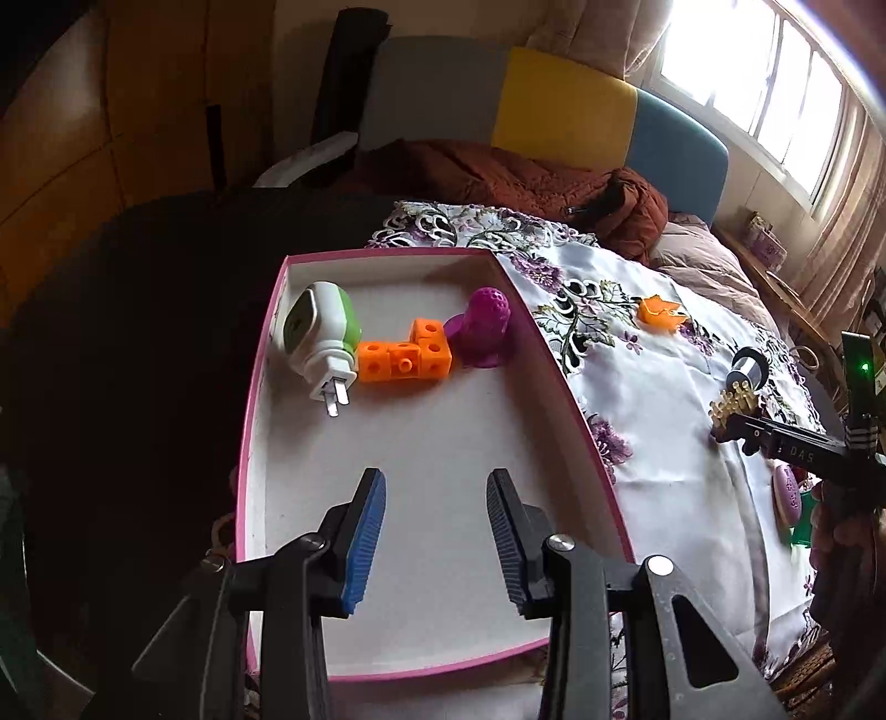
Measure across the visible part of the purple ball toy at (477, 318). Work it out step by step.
True size ≈ 5.6 cm
Edges: (477, 290), (478, 368)
Size in the image = √((478 − 477)² + (368 − 290)²) = 78 px
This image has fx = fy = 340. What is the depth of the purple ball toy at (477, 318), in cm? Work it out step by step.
Depth = focal length × true size / size in the image = 340 × 5.6 / 78 = 24.4 cm
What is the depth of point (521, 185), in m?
0.615
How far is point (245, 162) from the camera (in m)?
0.877
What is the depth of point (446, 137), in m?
0.743
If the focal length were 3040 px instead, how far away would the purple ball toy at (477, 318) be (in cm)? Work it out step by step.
Depth = focal length × true size / size in the image = 3040 × 5.6 / 78 = 218.3 cm
